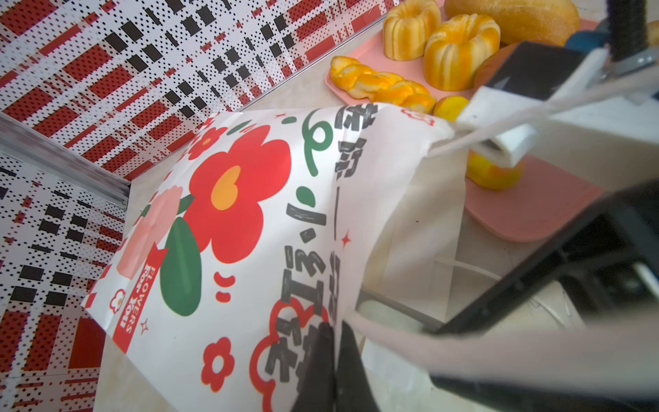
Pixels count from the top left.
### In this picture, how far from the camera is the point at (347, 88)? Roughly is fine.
36 centimeters

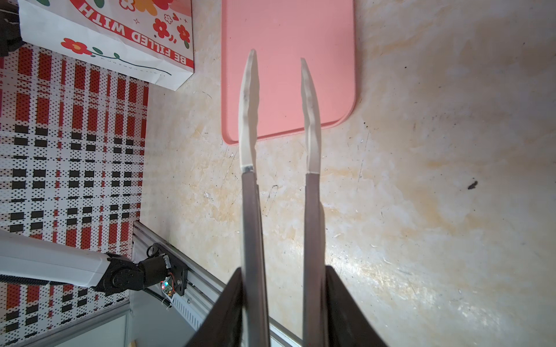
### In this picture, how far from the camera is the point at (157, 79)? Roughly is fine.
49 centimeters

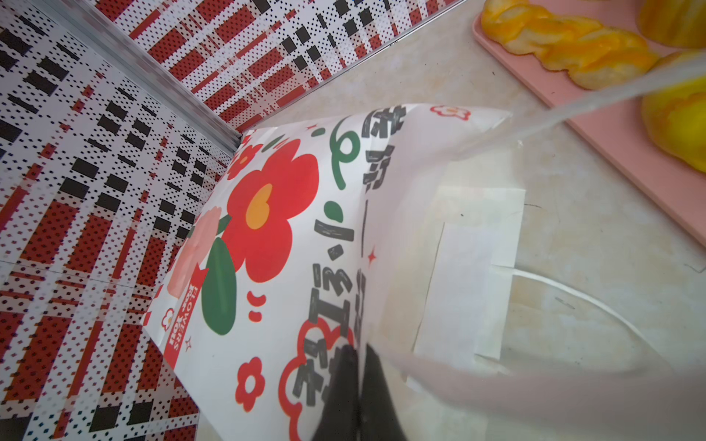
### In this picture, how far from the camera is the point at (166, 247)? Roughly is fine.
38 centimeters

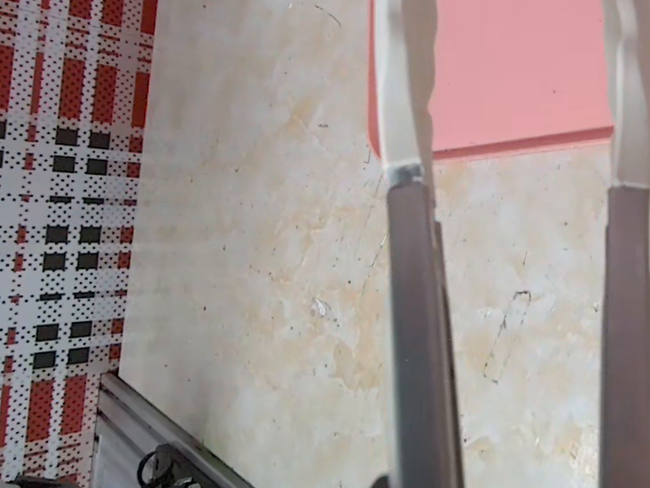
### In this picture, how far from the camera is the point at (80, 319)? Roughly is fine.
89 centimeters

